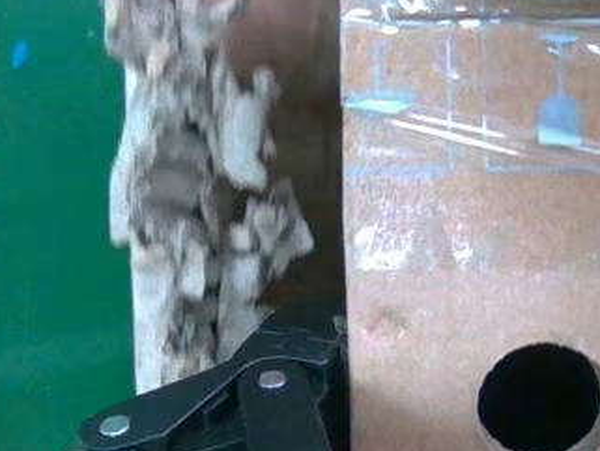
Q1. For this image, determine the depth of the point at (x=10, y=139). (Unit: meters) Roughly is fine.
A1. 0.42 m

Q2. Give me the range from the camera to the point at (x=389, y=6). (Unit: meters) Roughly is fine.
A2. 0.13 m

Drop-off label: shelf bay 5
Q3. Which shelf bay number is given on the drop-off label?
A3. Bay 5

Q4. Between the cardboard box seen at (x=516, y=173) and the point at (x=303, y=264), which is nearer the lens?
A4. The cardboard box seen at (x=516, y=173)

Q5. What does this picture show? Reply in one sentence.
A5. A black gripper is next to a brown cardboard surface with a round hole, with ragged grey material beside it and a green surface on the left.

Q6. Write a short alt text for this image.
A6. Black gripper beside taped cardboard and ragged grey material

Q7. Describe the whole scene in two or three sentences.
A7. On the right is brown cardboard with pale blue printed symbols, shiny clear tape and a dark round hole. To its left is a strip of torn, lumpy grey-white material, with a plain green surface beyond it. Part of a black jointed gripper with silver-coloured pins reaches in from the bottom.

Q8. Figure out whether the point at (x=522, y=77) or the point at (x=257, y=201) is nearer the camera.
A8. The point at (x=522, y=77)

